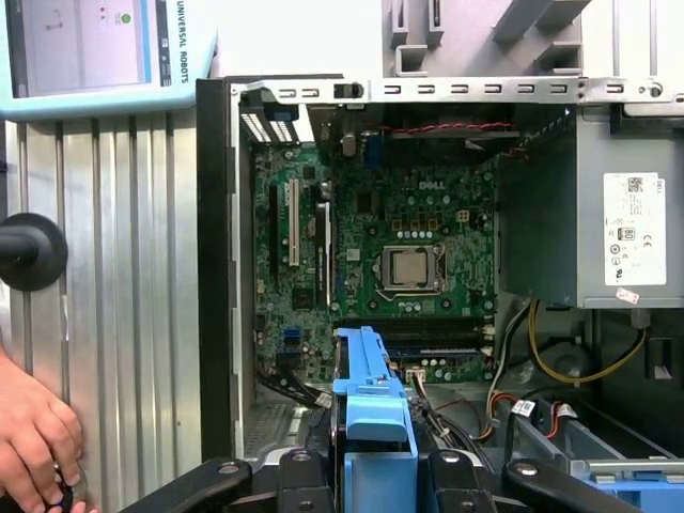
Tell me the distance from the viewpoint to the spot at pixel (659, 324).
13.3 inches.
Depth-wise, how much farther is the spot at pixel (543, 223) than the spot at pixel (239, 236)?
2.3 inches.
Quick one: how much further out is the spot at pixel (501, 73) than the spot at pixel (331, 233)?
2.9 inches.
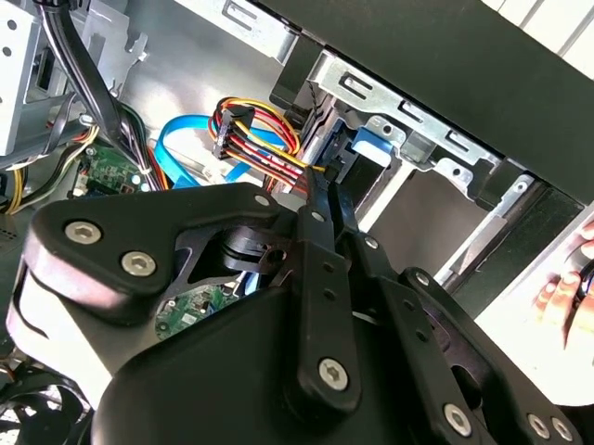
Tell me the distance from the viewpoint to the spot at pixel (25, 376).
13.5 inches.
Depth-wise, how much farther is the spot at pixel (421, 142) than the spot at pixel (283, 74)?
0.9 inches.
Quick one: how much further out is the spot at pixel (68, 95) than the spot at pixel (68, 233)?
6.3 inches.
